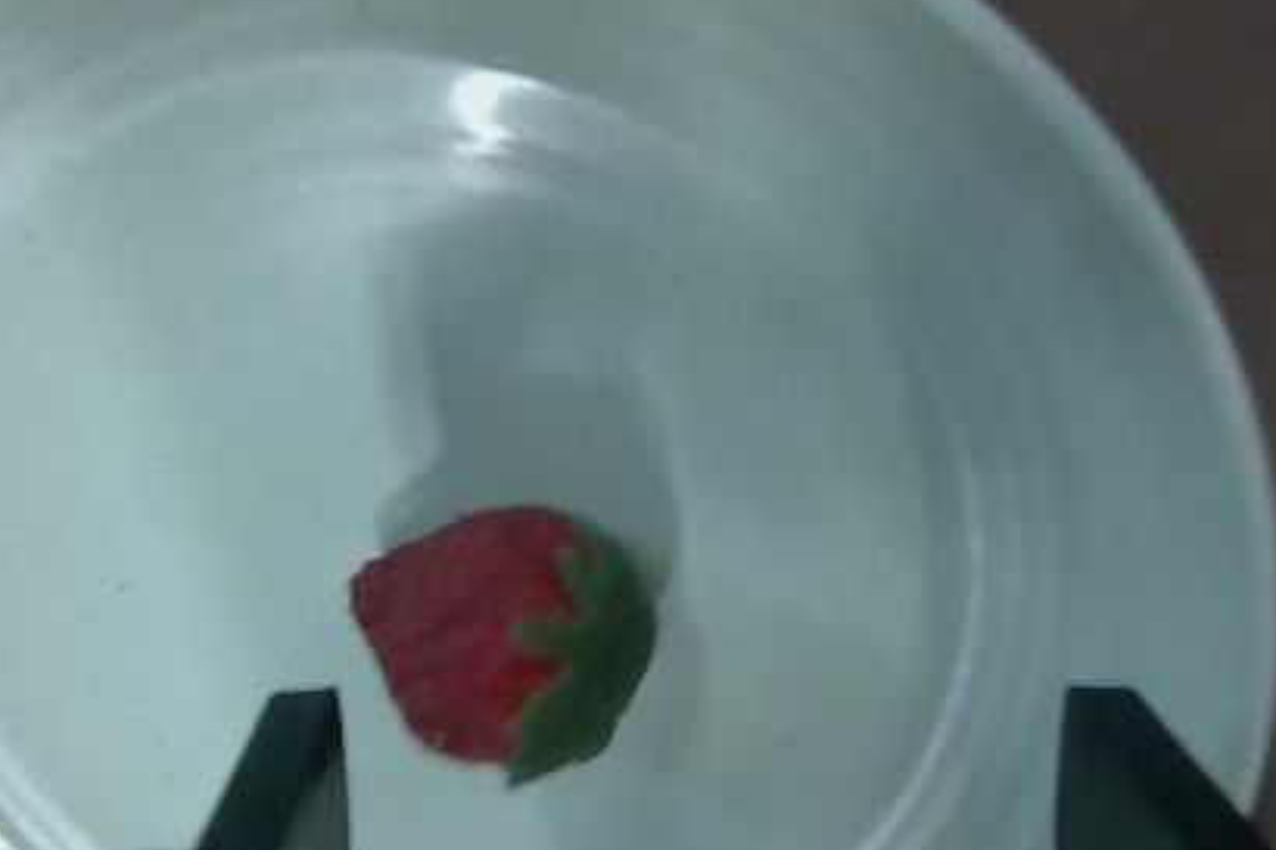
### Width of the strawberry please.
I'd put it at 0.033 m.

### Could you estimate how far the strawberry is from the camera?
About 0.175 m.

